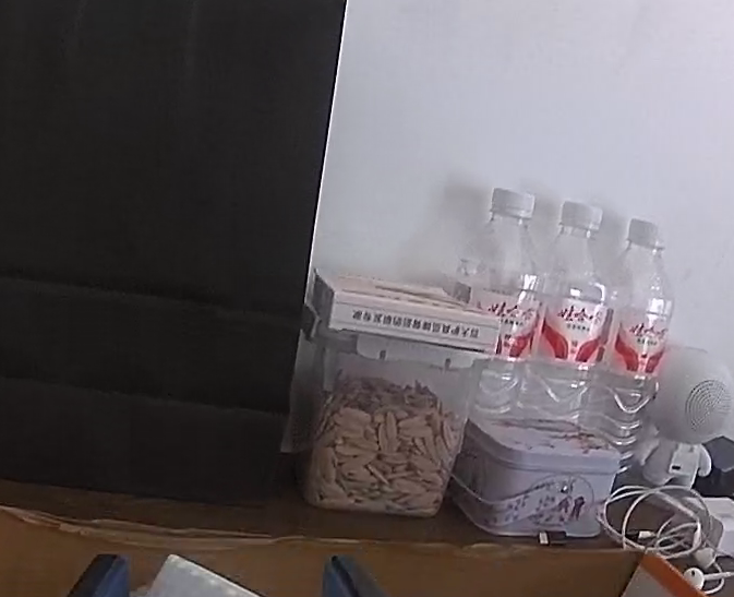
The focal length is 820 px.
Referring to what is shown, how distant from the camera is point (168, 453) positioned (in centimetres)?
49.5

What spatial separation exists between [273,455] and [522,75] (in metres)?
0.359

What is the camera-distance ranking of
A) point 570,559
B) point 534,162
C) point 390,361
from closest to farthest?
point 570,559 < point 390,361 < point 534,162

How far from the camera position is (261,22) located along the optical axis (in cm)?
47.4

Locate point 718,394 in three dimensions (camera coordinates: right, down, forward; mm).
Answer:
(305, 75, 653)

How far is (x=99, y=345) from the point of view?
1.574 ft

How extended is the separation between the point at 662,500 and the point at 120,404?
40.6 cm

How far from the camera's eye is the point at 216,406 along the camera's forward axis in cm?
49.9

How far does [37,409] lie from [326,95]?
0.263m

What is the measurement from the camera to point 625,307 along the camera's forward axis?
647 millimetres

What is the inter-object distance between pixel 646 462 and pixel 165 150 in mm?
481

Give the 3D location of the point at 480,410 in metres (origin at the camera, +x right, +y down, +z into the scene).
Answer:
(0.086, 0.083, 0.608)

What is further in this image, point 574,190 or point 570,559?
point 574,190

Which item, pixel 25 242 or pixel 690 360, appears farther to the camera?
pixel 690 360

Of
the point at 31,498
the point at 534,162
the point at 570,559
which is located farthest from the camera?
the point at 534,162

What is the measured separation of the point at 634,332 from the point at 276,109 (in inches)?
13.54

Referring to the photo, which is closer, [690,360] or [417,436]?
[417,436]

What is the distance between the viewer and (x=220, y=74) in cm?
47.6

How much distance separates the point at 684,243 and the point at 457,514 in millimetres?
330

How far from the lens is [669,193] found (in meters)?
0.685

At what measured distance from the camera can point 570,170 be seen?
658mm

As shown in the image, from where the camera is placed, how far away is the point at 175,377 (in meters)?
0.492

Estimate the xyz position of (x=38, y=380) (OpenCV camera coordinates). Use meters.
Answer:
(-0.202, 0.049, 0.474)
